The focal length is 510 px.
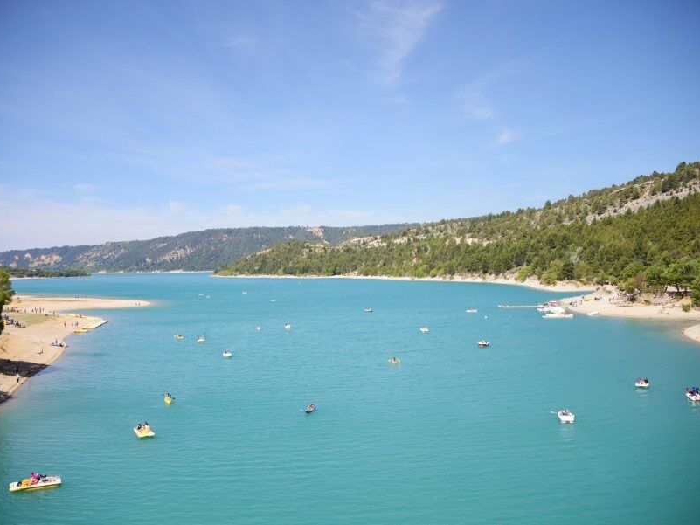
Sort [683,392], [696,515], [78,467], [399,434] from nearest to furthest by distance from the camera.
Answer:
[696,515] → [78,467] → [399,434] → [683,392]

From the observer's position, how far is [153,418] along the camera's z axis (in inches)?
2155

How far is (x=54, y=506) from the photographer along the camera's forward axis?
3620cm

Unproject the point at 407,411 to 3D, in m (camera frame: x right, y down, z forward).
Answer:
(6.38, 16.55, 57.07)

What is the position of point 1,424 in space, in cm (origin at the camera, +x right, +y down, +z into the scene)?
(-3626, 1687, 5270)

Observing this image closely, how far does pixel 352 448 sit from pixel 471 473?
424 inches

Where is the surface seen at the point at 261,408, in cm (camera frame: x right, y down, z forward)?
(-1015, 1672, 5874)

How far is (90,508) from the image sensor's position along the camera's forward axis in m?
35.8

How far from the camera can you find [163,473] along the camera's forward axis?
4134cm

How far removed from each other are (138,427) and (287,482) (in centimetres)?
1878

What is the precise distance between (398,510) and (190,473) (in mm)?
17290

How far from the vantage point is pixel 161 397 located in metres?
63.1

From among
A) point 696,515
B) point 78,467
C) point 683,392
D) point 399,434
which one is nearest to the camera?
point 696,515

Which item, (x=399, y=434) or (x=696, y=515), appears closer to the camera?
(x=696, y=515)

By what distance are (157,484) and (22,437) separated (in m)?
19.7

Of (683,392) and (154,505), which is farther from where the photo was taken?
(683,392)

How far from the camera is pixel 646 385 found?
2520 inches

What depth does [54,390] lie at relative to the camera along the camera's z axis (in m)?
67.0

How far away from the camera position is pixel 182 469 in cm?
4195

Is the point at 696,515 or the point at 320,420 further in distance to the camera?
the point at 320,420

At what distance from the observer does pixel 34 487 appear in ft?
125

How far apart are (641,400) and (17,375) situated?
81.3 metres

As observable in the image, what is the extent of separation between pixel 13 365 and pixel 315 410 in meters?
51.1
